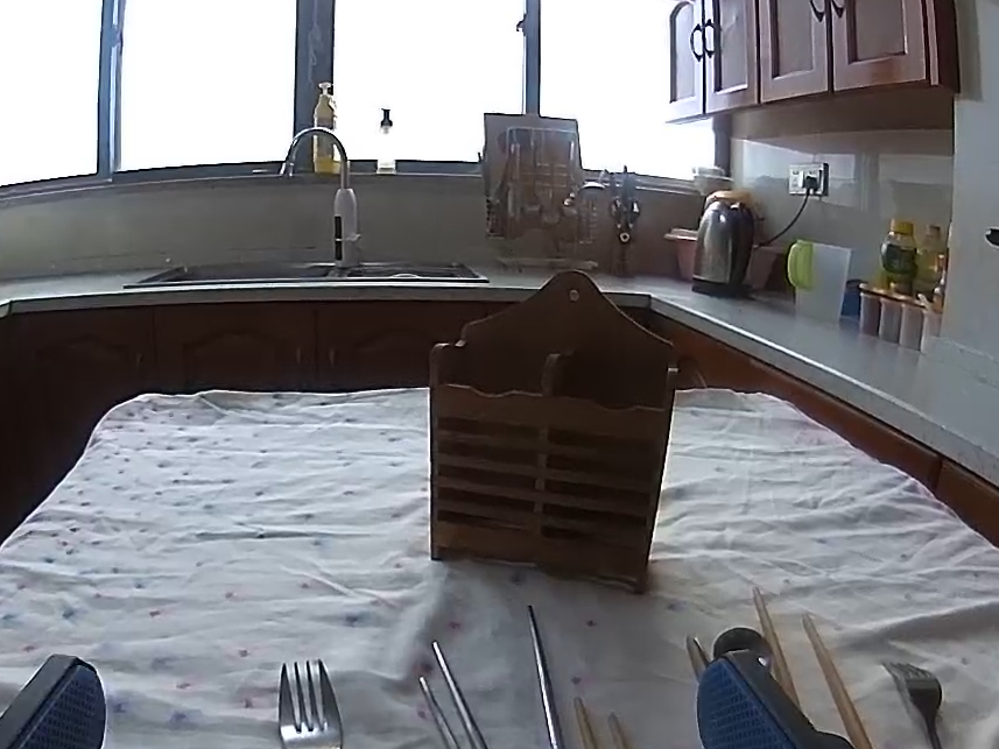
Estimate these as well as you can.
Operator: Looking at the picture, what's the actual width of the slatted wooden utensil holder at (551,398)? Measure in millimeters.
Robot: My estimate is 145 mm.
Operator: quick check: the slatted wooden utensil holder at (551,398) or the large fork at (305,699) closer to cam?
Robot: the large fork
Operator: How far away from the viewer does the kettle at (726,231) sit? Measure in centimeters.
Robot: I'd estimate 146.9 cm.
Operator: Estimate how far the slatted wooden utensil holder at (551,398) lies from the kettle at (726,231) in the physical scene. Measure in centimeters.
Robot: It comes to 132.9 cm.
